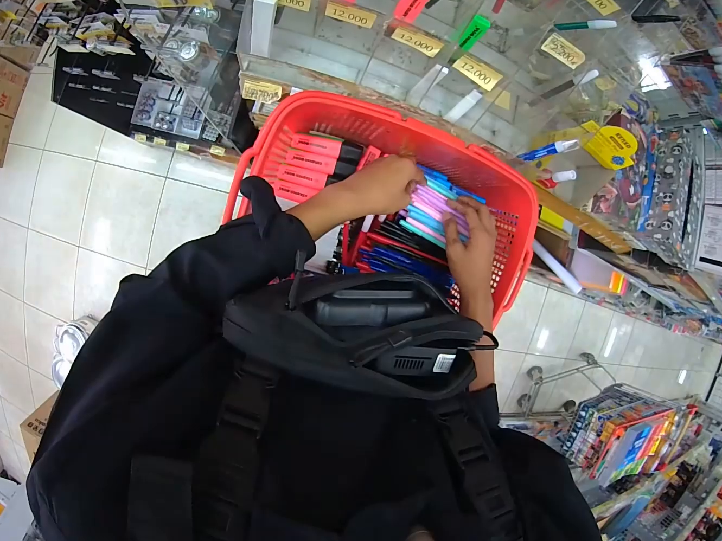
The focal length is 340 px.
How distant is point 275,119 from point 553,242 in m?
1.12

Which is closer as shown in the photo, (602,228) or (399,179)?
(399,179)

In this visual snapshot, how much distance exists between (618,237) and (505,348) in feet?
3.96

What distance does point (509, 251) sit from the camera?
0.48m

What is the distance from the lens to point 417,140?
503 millimetres

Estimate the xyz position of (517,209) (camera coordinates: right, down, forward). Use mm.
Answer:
(243, -93, 474)

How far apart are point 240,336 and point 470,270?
0.32m

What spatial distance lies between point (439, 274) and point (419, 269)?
0.123ft

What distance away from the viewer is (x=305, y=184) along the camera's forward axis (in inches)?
18.78

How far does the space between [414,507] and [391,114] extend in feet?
1.28

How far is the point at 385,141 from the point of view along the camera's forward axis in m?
0.50

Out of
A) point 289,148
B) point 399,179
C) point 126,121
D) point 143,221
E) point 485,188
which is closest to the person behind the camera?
point 399,179

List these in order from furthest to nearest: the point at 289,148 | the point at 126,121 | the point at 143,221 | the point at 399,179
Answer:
the point at 143,221 > the point at 126,121 > the point at 289,148 > the point at 399,179

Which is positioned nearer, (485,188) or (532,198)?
(532,198)

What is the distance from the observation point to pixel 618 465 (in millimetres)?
957

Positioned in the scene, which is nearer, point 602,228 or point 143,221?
point 602,228

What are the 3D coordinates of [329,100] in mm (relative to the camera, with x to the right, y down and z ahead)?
(-36, -194, 347)

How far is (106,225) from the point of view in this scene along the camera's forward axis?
1.08 m

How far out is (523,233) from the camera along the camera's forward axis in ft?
1.49

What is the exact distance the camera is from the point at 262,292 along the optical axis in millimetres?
275

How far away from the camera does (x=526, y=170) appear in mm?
430

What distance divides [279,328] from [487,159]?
0.34 meters

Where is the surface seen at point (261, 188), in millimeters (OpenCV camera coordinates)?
(-110, -89, 350)
